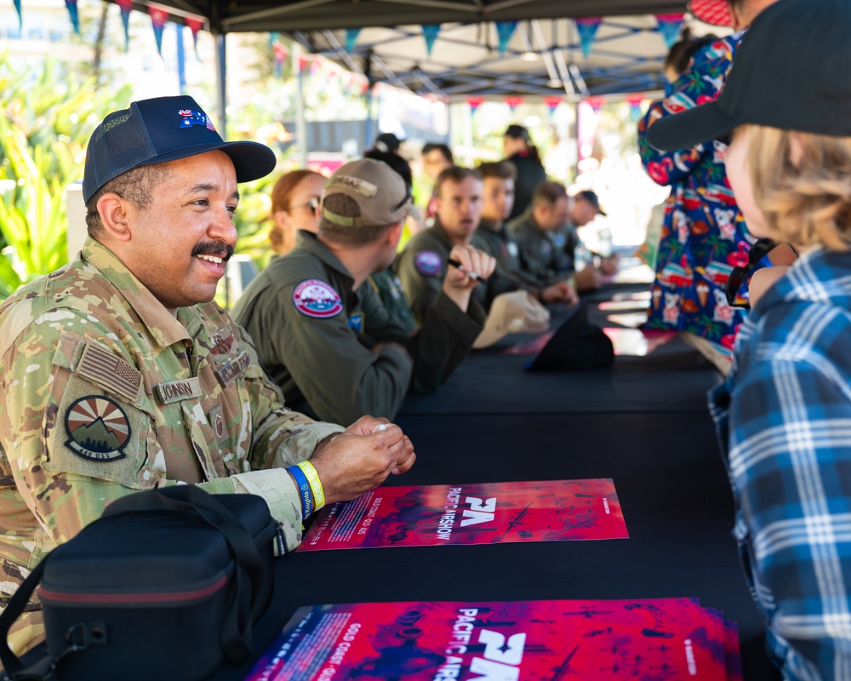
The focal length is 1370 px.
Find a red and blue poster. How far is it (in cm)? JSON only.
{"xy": [471, 514], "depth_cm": 200.7}
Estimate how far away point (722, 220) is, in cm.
296.2
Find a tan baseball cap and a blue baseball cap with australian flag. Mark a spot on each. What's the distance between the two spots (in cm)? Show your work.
Tan baseball cap: at (368, 194), depth: about 281.1 cm
Blue baseball cap with australian flag: at (162, 141), depth: about 197.8 cm
Gap in the image plane: about 26.3 cm
Depth gap = 281.1 - 197.8 = 83.3 cm
Total distance = sqrt(gap in the image plane^2 + depth gap^2) = sqrt(26.3^2 + 83.3^2) = 87.4 cm
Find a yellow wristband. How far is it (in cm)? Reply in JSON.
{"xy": [313, 483], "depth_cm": 197.9}
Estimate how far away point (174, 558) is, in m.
1.530
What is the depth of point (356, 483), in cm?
204.2
